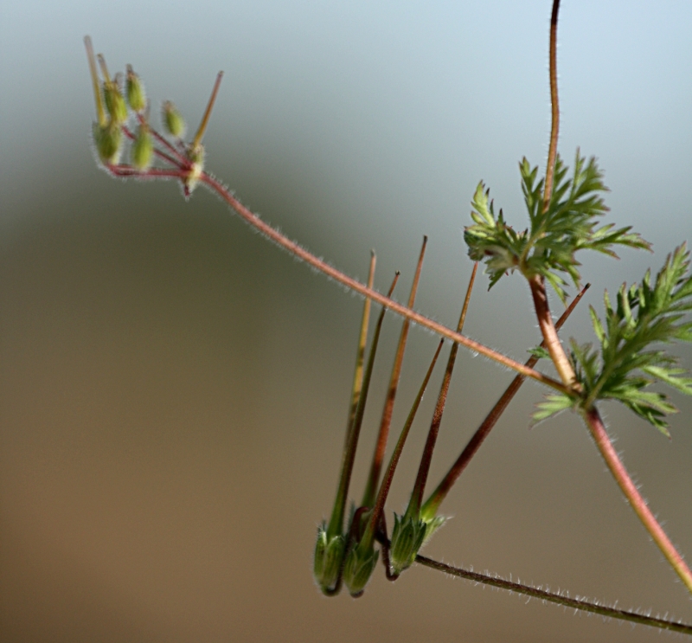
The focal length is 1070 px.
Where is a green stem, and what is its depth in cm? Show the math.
Location: (392, 395)
Edge pixels: (366, 506), (426, 236)
Size in pixels = √((426 - 366)² + (506 - 236)²) = 277 px
Actual size ≈ 3.0 cm
Distance = focal length · actual size / size in pixels = 1070 · 3.0 / 277 = 11.6 cm
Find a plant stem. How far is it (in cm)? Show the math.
Location: (355, 284)
Edge pixels: (112, 166), (569, 391)
Size in pixels = √((569 - 112)² + (391 - 166)²) = 509 px
Actual size ≈ 4.6 cm
Distance = focal length · actual size / size in pixels = 1070 · 4.6 / 509 = 9.7 cm
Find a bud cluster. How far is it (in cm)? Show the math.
Location: (144, 135)
Edge pixels: (85, 43), (199, 178)
Size in pixels = √((199 - 85)² + (178 - 43)²) = 177 px
Actual size ≈ 1.6 cm
Distance = focal length · actual size / size in pixels = 1070 · 1.6 / 177 = 9.7 cm
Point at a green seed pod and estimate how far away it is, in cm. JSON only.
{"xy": [328, 559], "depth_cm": 11.3}
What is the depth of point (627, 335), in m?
0.11
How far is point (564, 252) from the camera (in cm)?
10.4
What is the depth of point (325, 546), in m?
0.11
